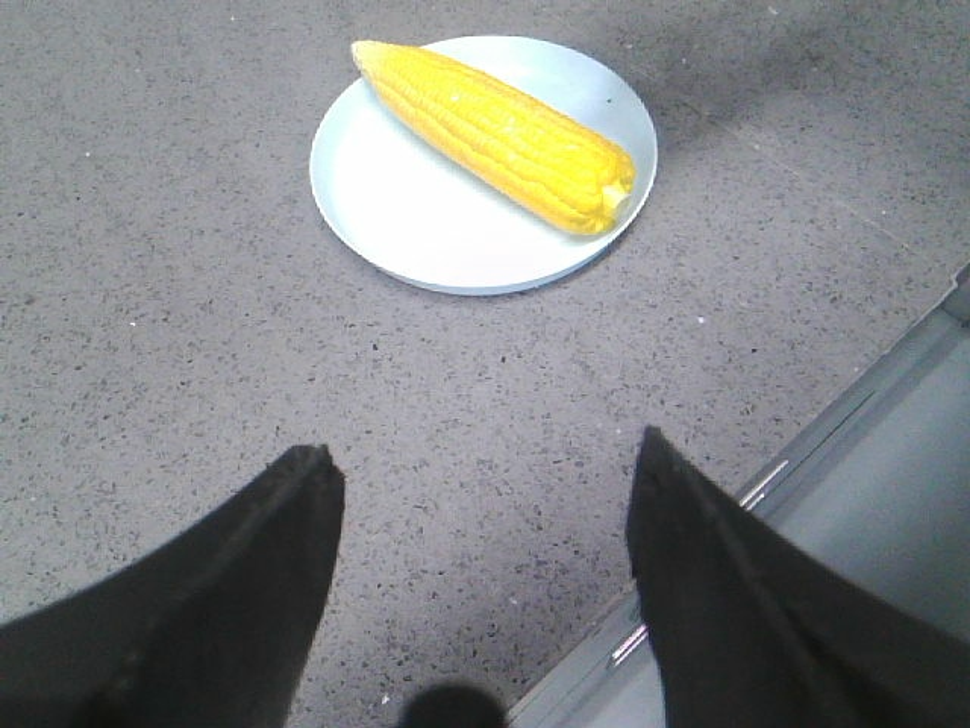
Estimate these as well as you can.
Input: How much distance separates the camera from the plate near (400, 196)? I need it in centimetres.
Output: 39.9 cm
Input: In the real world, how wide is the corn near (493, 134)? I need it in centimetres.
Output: 4.6 cm
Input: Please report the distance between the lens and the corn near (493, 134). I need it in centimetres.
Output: 36.2 cm
